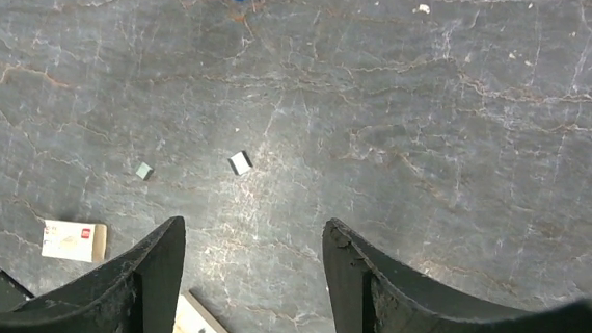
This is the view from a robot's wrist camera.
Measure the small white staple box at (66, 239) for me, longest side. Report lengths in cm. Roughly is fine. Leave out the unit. 5
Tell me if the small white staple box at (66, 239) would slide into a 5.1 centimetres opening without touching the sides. yes
